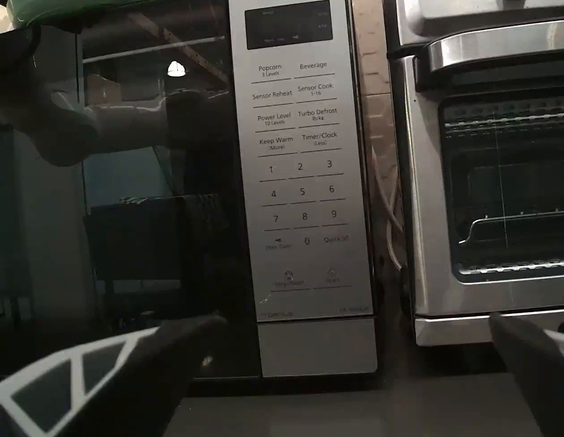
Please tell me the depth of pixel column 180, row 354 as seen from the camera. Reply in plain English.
The camera is 10 cm from pixel column 180, row 354.

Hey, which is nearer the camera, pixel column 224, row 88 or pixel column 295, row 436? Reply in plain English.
I'd say pixel column 295, row 436.

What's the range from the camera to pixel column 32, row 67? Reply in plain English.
Roughly 35 cm from the viewpoint.

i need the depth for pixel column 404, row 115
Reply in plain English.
Roughly 30 cm.

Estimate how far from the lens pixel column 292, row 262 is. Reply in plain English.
It's roughly 31 cm from the lens.

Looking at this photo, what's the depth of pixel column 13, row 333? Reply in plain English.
Somewhere near 37 cm.

